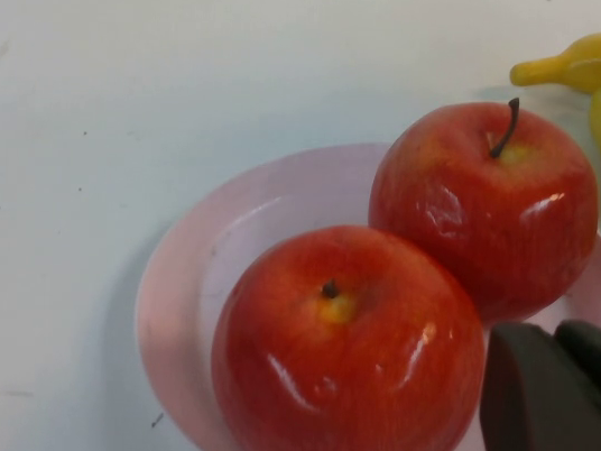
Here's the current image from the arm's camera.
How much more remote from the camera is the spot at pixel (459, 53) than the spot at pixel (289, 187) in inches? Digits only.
3.9

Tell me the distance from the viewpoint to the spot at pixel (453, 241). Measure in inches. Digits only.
8.6

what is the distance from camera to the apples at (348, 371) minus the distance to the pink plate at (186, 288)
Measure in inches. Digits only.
-4.5

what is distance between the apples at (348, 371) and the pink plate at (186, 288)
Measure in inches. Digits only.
5.1

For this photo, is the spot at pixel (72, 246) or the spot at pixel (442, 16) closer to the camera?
spot at pixel (72, 246)

